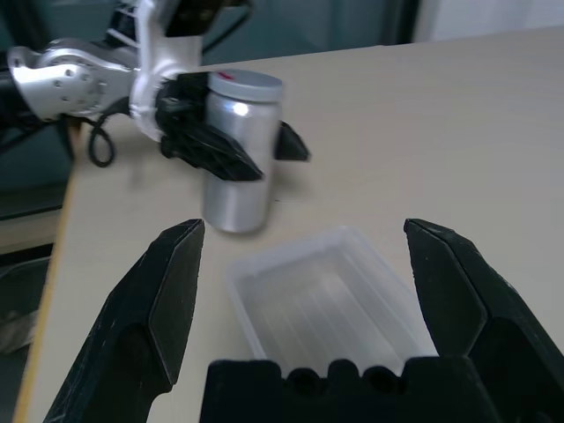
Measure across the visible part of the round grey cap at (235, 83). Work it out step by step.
Actual span ≈ 5.4 cm
Edge pixels: (208, 80), (282, 90)
Apparent span = √((282 - 208)² + (90 - 80)²) = 75 px
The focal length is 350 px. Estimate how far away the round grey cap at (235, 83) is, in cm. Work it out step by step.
Depth = focal length · actual span / apparent span = 350 · 5.4 / 75 = 25.2 cm
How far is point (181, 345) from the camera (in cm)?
9.8
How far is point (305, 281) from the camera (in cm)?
27.2
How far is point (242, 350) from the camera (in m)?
0.228
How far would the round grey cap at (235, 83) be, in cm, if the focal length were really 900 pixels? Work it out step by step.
Depth = focal length · actual span / apparent span = 900 · 5.4 / 75 = 64.8 cm
